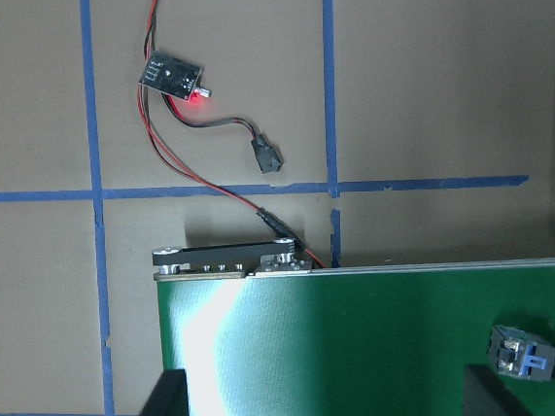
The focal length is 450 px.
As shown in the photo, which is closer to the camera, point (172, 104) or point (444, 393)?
point (444, 393)

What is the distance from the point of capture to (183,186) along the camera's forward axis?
0.46 metres

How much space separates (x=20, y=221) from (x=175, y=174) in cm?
17.1

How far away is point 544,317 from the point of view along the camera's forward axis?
36.1 cm

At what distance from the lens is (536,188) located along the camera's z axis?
42.6 cm

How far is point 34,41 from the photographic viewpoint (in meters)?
0.46

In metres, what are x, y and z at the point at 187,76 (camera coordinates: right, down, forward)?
(-0.086, -0.126, 0.436)

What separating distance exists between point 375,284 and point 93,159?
0.996 ft

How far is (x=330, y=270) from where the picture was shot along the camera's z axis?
1.251ft

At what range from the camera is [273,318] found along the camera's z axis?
14.94 inches

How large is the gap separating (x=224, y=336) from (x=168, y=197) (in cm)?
15.4

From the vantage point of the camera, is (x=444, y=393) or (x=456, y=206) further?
(x=456, y=206)

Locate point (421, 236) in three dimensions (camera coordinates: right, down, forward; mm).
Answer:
(140, 28, 437)

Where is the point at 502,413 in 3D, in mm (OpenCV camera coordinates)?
(59, 54, 115)

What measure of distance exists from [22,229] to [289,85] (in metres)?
0.31

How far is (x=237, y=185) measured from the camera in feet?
1.48

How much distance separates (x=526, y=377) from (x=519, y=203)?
163mm

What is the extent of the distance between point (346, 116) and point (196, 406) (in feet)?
0.98

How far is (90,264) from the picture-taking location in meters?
0.47

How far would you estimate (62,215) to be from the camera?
46.7 cm

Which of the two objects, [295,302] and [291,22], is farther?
[291,22]
